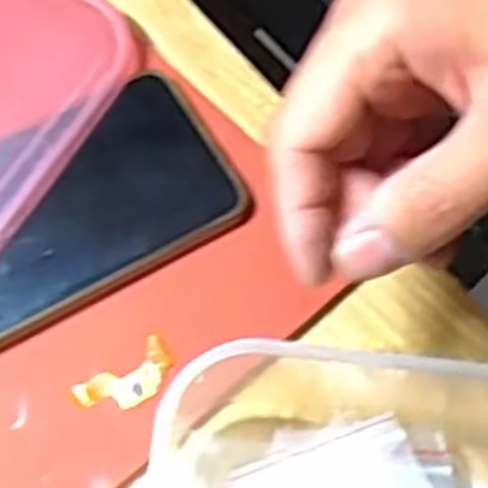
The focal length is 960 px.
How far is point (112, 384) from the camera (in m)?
0.357
